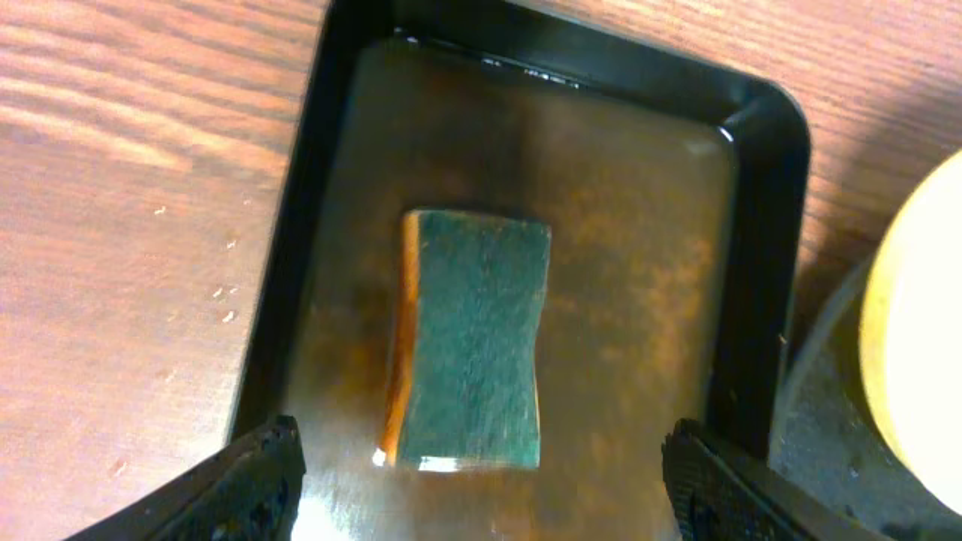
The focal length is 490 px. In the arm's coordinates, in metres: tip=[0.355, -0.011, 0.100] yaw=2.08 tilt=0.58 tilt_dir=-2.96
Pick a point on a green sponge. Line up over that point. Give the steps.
Green sponge: pixel (462, 403)
Where the gripper would land: (438, 389)
Offset right in the picture ≈ 0.009 m
Offset up in the picture ≈ -0.005 m
Picture right, in the arm's axes = (cos(yaw), sin(yaw)) = (cos(2.08), sin(2.08)) = (-0.487, 0.873)
Picture up, in the arm's axes = (-sin(yaw), cos(yaw)) = (-0.873, -0.487)
Move = offset right × picture right + offset up × picture up = 0.009 × (-0.487, 0.873) + (-0.005) × (-0.873, -0.487) = (0.000, 0.010) m
Goal = tip + move = (0.355, -0.011) + (0.000, 0.010) = (0.355, -0.001) m
Length of the move = √(0.000² + 0.010²) = 0.010 m
Lined up before the move (within 0.02 m)? 0.010 < 0.02, so yes
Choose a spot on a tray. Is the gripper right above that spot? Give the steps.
Tray: pixel (486, 107)
Where the gripper would land: (438, 389)
Offset right in the picture ≈ 0.021 m
Offset up in the picture ≈ 0.111 m
Picture right, in the arm's axes = (cos(yaw), sin(yaw)) = (cos(2.08), sin(2.08)) = (-0.487, 0.873)
Picture up, in the arm's axes = (-sin(yaw), cos(yaw)) = (-0.873, -0.487)
Move = offset right × picture right + offset up × picture up = 0.021 × (-0.487, 0.873) + 0.111 × (-0.873, -0.487) = (-0.107, -0.036) m
Goal = tip + move = (0.355, -0.011) + (-0.107, -0.036) = (0.248, -0.047) m
Length of the move = √((-0.107)² + (-0.036)²) = 0.113 m
Lined up (within 0.02 m)? 0.113 ≥ 0.02, so no
